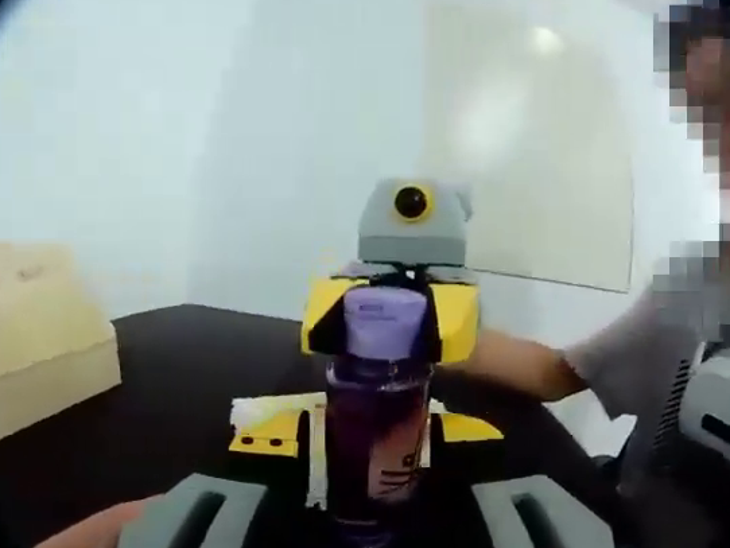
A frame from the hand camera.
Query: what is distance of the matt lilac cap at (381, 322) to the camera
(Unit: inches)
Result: The matt lilac cap at (381, 322) sits about 3.1 inches away.
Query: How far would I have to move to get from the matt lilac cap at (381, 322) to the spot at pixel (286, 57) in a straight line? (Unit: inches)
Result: Just about 29.5 inches.
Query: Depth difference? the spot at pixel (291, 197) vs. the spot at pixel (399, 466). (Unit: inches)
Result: Something like 19.3 inches.
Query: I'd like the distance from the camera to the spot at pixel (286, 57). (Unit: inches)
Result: Around 21.3 inches.
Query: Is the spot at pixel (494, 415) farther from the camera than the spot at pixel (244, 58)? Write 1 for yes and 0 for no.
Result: 0
